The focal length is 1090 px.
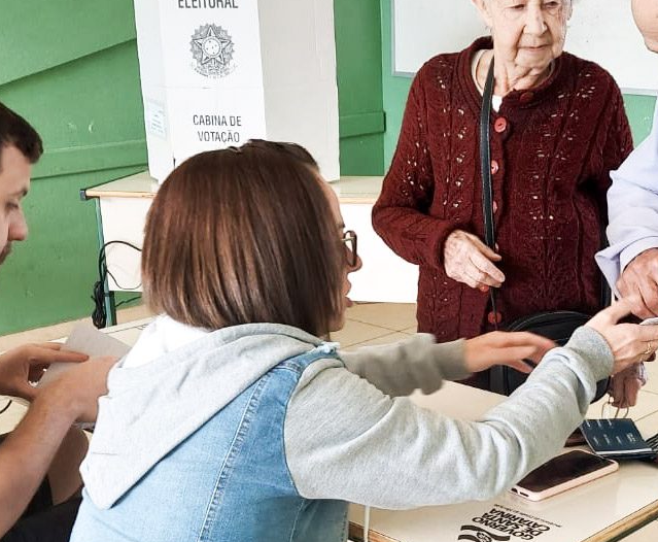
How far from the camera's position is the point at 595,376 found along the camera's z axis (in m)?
1.36

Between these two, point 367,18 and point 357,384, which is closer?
point 357,384

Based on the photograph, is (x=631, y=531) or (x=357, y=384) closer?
(x=357, y=384)

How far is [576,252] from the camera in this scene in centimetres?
202

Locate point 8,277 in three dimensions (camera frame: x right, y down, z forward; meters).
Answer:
(-1.41, 0.03, 4.83)

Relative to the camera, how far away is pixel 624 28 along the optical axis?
184 inches

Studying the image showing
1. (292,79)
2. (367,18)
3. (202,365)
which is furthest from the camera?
(367,18)

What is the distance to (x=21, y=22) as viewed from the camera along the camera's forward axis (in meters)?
4.67

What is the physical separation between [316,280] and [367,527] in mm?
355

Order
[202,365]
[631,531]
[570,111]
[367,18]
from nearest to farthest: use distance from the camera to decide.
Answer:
[202,365] → [631,531] → [570,111] → [367,18]

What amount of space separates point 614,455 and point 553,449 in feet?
0.98

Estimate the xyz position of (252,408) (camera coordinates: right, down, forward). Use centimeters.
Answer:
(-8, 14, 112)

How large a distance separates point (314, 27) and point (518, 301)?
185cm

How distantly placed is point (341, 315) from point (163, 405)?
0.82ft

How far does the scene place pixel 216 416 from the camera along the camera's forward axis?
1129 millimetres

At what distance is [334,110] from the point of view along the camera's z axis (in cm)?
375

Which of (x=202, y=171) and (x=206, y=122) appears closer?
(x=202, y=171)

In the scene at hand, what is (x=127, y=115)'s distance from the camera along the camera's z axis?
16.7ft

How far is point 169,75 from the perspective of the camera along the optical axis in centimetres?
363

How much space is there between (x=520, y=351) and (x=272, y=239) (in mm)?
585

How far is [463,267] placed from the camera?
1.99 metres

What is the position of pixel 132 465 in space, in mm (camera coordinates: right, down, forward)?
(-207, 205, 1160)

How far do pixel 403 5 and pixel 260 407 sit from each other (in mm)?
4777
